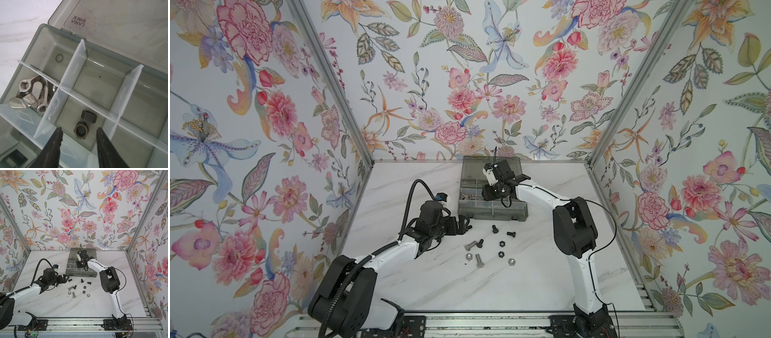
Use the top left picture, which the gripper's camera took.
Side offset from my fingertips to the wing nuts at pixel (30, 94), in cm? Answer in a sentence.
The sideways correction needed to align the end effector with the wing nuts at pixel (30, 94) is 7.2 centimeters to the left.
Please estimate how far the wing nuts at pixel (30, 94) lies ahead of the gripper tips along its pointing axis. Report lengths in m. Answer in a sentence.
The fingertips would draw even with the wing nuts at pixel (30, 94) after a forward move of 0.059 meters.
